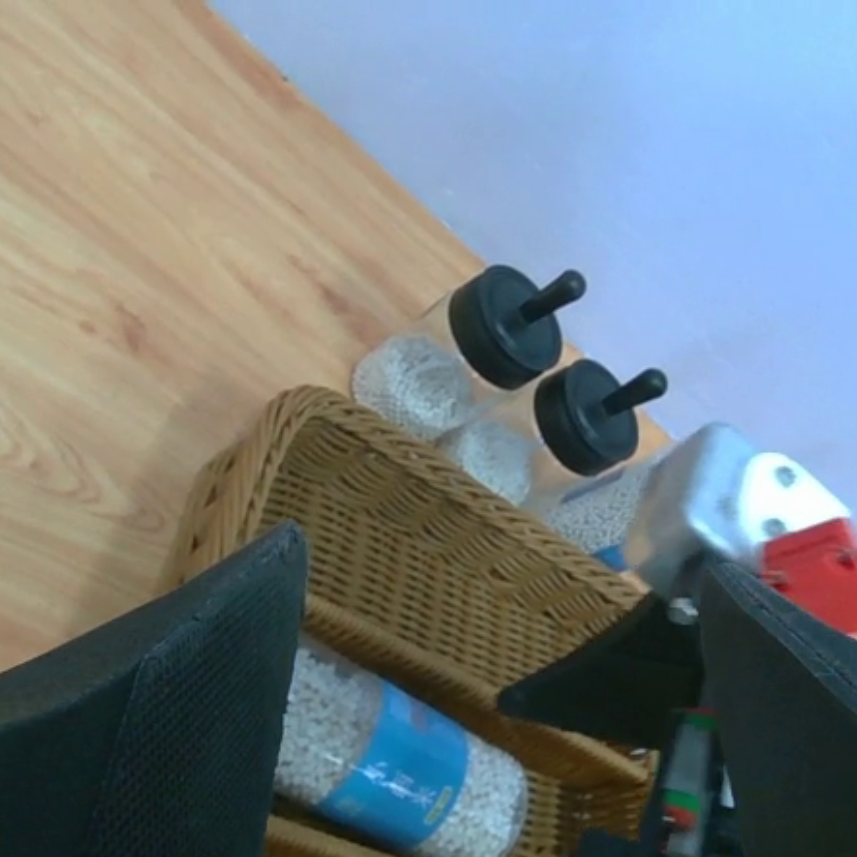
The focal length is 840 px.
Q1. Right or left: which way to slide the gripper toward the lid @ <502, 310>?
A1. left

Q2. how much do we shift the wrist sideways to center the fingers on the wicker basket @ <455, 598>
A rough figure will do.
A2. 0.04 m left

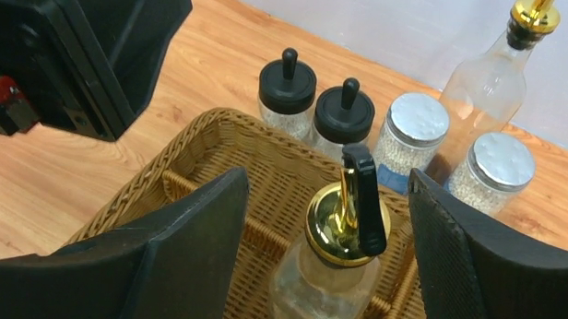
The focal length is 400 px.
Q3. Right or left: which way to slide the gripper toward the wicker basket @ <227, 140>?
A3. left

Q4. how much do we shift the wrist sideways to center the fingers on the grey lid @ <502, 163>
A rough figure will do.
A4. 0.15 m right

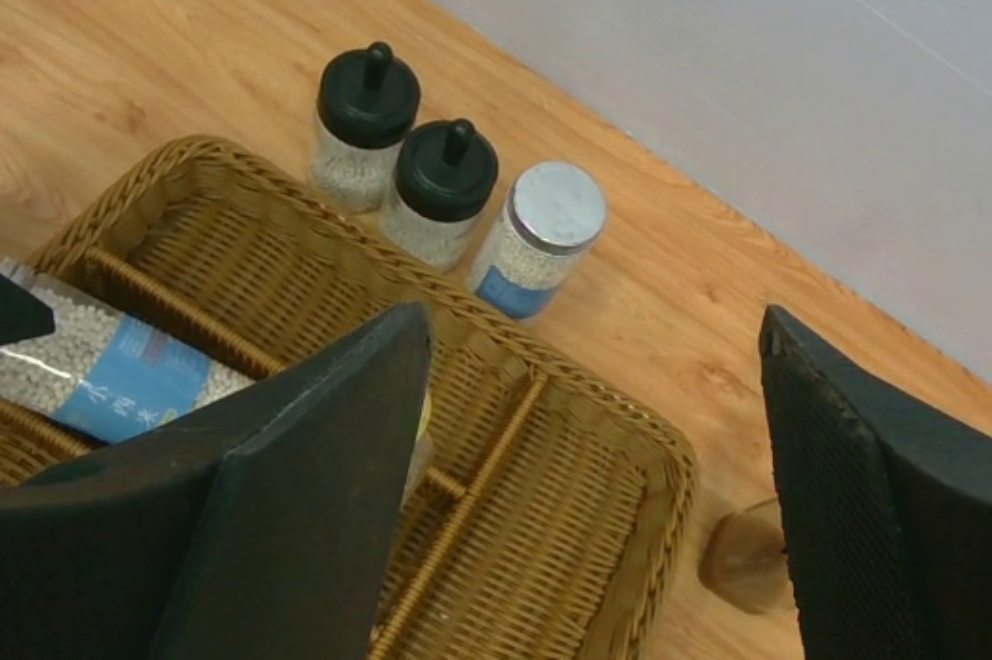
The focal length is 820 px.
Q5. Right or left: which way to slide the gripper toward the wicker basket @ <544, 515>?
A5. left

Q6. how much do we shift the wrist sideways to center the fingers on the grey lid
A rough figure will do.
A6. 0.03 m left

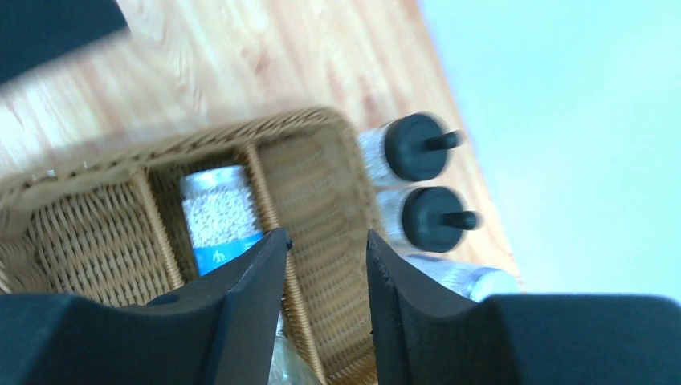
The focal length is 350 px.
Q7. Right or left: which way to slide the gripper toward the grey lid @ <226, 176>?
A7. left

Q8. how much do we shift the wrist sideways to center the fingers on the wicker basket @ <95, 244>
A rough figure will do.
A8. 0.20 m left

